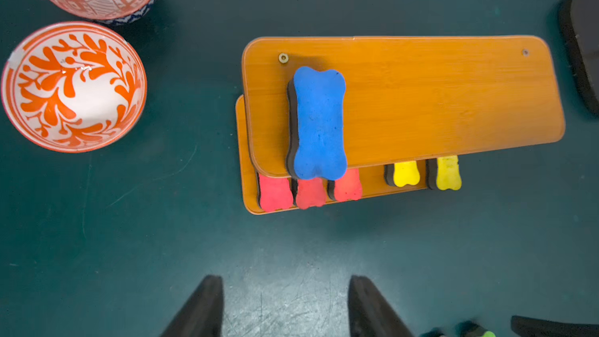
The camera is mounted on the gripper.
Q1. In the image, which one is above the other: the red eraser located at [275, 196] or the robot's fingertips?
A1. the red eraser located at [275, 196]

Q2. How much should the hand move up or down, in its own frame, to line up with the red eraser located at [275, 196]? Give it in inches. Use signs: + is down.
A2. +3.8

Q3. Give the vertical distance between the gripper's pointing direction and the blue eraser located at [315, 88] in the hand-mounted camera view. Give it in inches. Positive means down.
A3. -1.4

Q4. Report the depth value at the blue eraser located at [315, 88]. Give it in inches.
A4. 7.0

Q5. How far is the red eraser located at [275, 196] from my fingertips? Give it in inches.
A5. 7.9

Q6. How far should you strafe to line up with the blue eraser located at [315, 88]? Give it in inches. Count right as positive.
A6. +0.8

